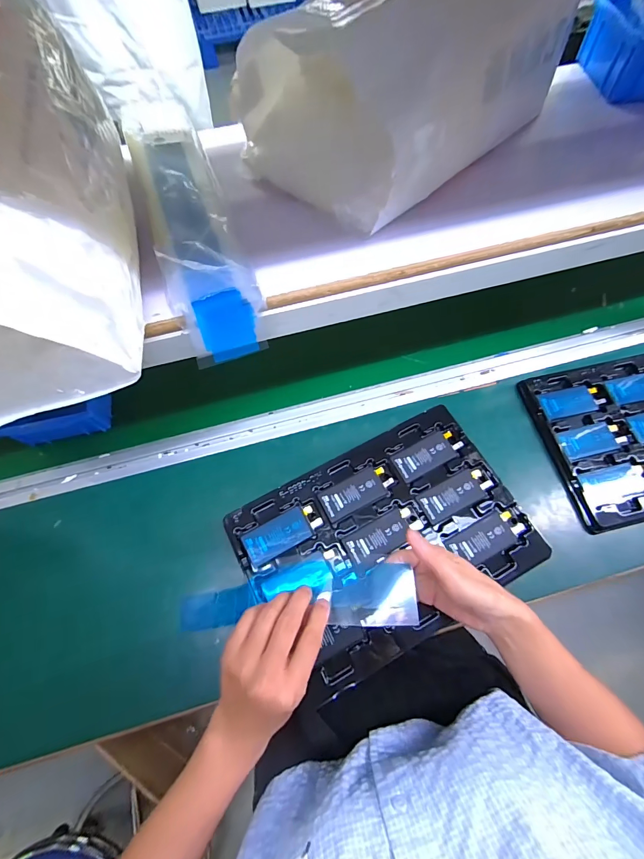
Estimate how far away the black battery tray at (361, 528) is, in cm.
44.8
